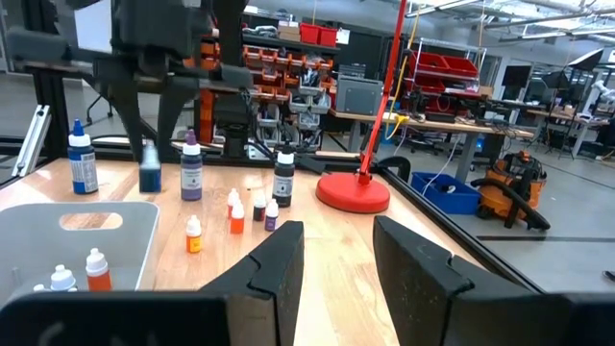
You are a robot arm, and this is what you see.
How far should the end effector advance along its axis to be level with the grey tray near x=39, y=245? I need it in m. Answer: 0.176
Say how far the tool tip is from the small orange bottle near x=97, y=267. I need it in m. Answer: 0.292
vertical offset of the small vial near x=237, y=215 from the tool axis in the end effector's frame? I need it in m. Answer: 0.153 down
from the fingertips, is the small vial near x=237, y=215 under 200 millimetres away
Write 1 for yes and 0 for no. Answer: 0
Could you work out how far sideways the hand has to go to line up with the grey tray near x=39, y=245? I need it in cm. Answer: 29.0 left
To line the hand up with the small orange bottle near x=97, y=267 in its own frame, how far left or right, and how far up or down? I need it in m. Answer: 0.214 left; 0.130 down
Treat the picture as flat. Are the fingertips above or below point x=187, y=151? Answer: below
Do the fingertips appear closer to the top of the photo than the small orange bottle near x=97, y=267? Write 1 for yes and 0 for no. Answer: 1
